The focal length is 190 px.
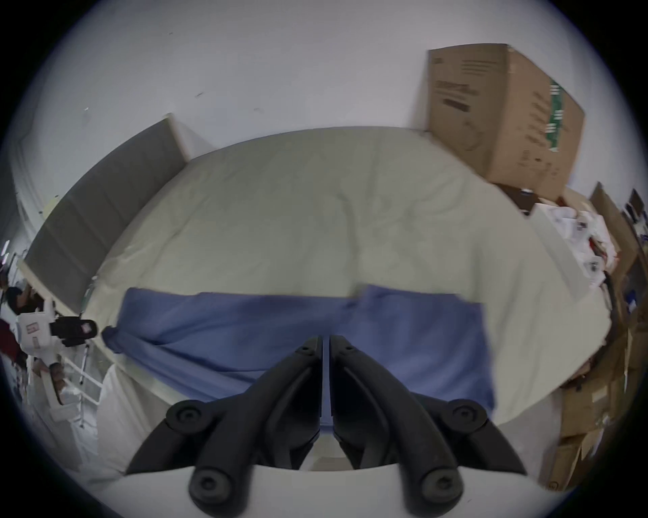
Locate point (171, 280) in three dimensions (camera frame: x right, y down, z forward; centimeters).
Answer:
(-33.5, 4.5, 33.3)

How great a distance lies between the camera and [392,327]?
0.752 feet

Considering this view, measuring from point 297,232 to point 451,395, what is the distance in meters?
0.37

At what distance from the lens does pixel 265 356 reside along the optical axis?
8.60 inches

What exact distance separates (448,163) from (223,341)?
79.4 cm

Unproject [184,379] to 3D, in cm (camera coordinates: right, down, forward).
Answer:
(-20.6, 17.8, 19.7)

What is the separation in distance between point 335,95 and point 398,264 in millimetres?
958

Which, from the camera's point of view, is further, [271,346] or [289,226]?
[289,226]

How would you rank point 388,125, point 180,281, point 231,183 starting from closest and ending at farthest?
point 180,281 < point 231,183 < point 388,125

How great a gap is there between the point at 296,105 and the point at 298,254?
92.9cm

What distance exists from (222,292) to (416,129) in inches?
46.35

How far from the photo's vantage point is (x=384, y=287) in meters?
0.27

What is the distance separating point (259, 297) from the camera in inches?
11.20

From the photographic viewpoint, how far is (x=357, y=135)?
0.76 m

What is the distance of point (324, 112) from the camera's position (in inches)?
32.36

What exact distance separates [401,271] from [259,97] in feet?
3.60

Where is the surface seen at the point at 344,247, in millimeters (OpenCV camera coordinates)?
(36, -21, 331)

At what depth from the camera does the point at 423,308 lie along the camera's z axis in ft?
0.79

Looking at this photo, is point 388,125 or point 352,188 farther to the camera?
point 388,125

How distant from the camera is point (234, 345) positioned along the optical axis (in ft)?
0.76

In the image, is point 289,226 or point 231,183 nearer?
point 289,226

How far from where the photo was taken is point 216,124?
0.84m

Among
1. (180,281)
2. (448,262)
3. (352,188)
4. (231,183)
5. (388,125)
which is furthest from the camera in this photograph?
(388,125)
